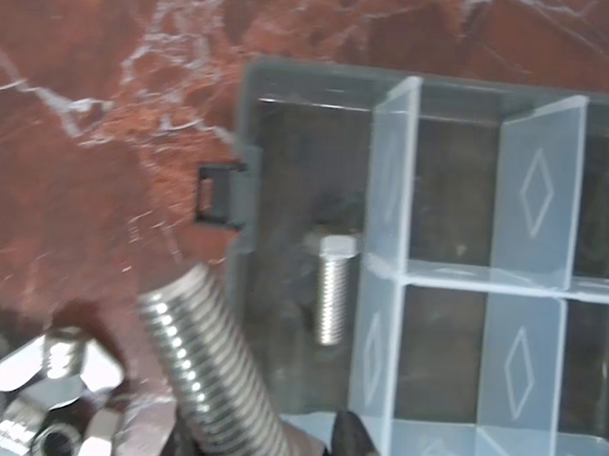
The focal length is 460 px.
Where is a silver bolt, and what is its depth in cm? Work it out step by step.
Position in the image: (334, 247)
Edge pixels: (332, 231), (332, 346)
Size in pixels = 346 - 231 = 115 px
True size ~ 5.1 cm
Distance = focal length * true size / size in pixels = 460 * 5.1 / 115 = 20.4 cm
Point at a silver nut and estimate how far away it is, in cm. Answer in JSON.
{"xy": [104, 425], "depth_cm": 20.8}
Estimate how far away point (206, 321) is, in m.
0.081
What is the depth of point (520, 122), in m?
0.217
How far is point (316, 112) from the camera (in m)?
0.228
